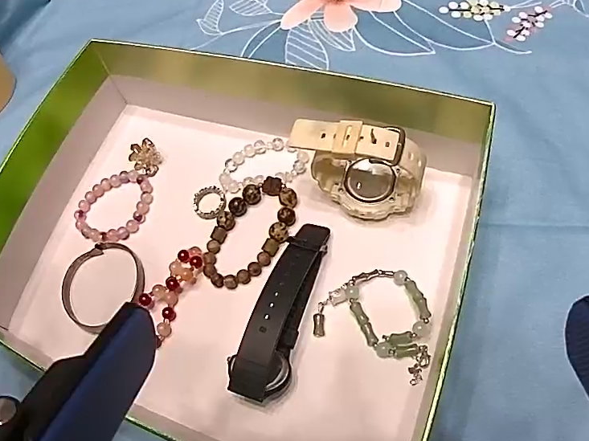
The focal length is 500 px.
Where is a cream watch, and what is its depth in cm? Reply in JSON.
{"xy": [373, 178], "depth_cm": 29.3}
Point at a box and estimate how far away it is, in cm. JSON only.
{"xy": [346, 435], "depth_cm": 22.9}
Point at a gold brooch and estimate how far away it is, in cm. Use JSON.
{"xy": [145, 157], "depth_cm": 31.6}
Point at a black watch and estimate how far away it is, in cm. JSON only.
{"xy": [261, 363], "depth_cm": 22.7}
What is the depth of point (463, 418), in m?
0.23
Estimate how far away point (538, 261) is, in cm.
28.1
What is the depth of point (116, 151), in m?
0.33
